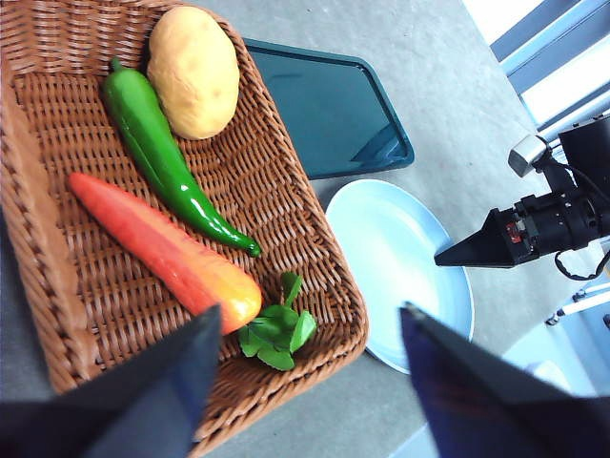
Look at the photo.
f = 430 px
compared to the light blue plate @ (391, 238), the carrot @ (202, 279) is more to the left in this shot.
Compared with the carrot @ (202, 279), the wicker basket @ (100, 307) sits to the left in the photo.
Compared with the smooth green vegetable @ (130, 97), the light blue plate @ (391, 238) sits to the right in the photo.
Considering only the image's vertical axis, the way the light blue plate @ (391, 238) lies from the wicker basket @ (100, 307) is up.
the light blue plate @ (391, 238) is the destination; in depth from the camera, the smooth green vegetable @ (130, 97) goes farther
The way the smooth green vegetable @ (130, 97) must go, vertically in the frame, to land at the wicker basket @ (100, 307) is down.
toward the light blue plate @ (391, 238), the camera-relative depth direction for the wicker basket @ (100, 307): farther
